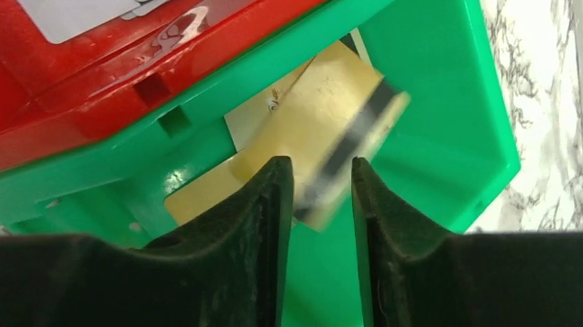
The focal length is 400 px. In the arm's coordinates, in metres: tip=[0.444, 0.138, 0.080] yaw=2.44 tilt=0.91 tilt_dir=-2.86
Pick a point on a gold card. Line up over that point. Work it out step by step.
Gold card: pixel (311, 130)
Going straight down, the gripper lands at: (297, 154)
Offset right in the picture ≈ 0.007 m
Offset up in the picture ≈ 0.009 m
Picture right, in the arm's axes = (cos(yaw), sin(yaw)) = (cos(2.44), sin(2.44)) = (-0.764, 0.645)
Picture up, in the arm's axes = (-sin(yaw), cos(yaw)) = (-0.645, -0.764)
Move = offset right × picture right + offset up × picture up = 0.007 × (-0.764, 0.645) + 0.009 × (-0.645, -0.764) = (-0.011, -0.002) m
Target = tip + move = (0.444, 0.138) + (-0.011, -0.002) = (0.433, 0.136) m
Distance to move = √((-0.011)² + (-0.002)²) = 0.011 m
Lined up before moving (within 0.02 m)? 0.011 < 0.02, so yes
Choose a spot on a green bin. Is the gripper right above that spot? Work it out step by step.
Green bin: pixel (439, 57)
Going straight down, the gripper lands at: (297, 154)
Offset right in the picture ≈ 0.067 m
Offset up in the picture ≈ 0.038 m
Picture right, in the arm's axes = (cos(yaw), sin(yaw)) = (cos(2.44), sin(2.44)) = (-0.764, 0.645)
Picture up, in the arm's axes = (-sin(yaw), cos(yaw)) = (-0.645, -0.764)
Move = offset right × picture right + offset up × picture up = 0.067 × (-0.764, 0.645) + 0.038 × (-0.645, -0.764) = (-0.076, 0.014) m
Target = tip + move = (0.444, 0.138) + (-0.076, 0.014) = (0.368, 0.152) m
Distance to move = √((-0.076)² + 0.014²) = 0.077 m
Lined up (within 0.02 m)? 0.077 ≥ 0.02, so no
